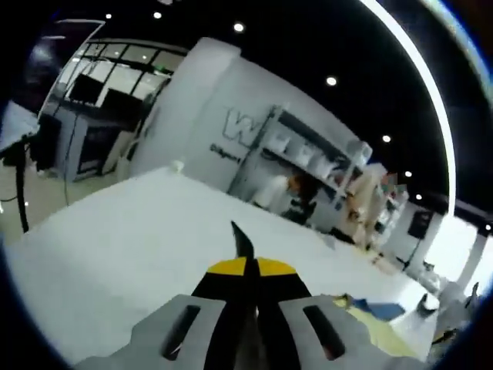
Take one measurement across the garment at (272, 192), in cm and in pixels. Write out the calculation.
Actual span ≈ 23.9 cm
Edge pixels: (258, 189), (283, 195)
Apparent span = √((283 − 258)² + (195 − 189)²) = 26 px
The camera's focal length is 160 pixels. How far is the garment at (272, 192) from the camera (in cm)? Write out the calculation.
Depth = focal length × actual span / apparent span = 160 × 23.9 / 26 = 147.1 cm
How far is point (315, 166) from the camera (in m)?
2.275
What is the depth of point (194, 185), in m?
0.808
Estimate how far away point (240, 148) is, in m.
2.603
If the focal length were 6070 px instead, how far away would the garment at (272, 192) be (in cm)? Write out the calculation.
Depth = focal length × actual span / apparent span = 6070 × 23.9 / 26 = 5579.7 cm
